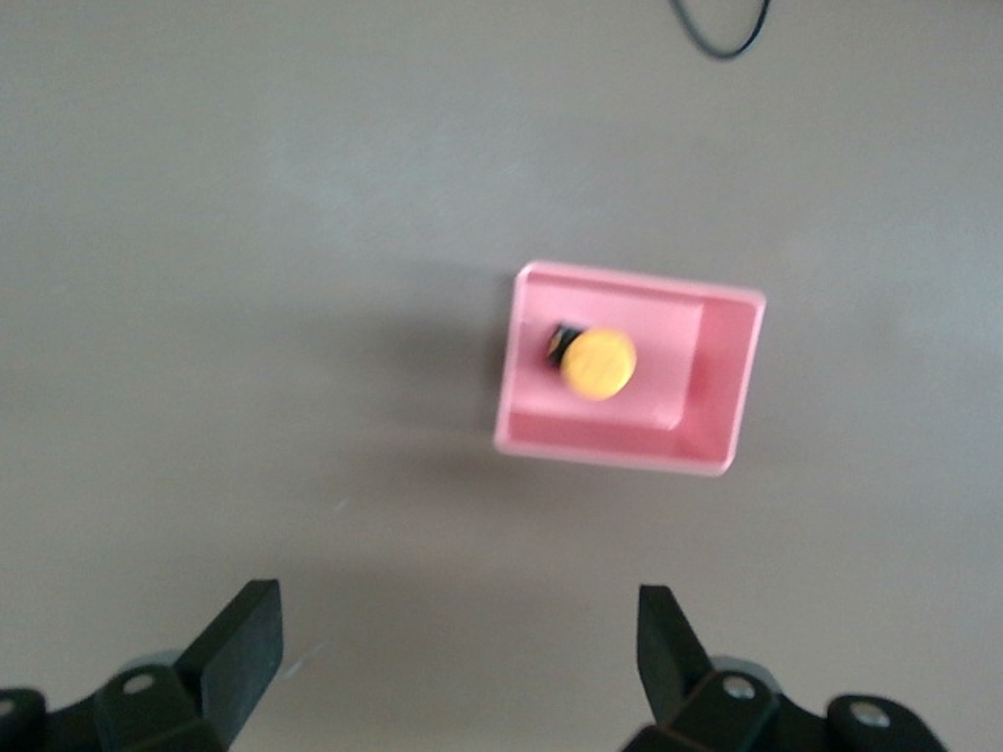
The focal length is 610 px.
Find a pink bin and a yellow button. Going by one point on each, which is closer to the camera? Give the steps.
Pink bin: pixel (674, 419), depth ≈ 43.2 cm
Yellow button: pixel (601, 359), depth ≈ 33.7 cm
Compare the depths: 33.7 < 43.2
Answer: yellow button
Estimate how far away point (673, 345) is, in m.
0.422
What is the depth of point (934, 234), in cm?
42.3
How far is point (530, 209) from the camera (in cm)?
40.0
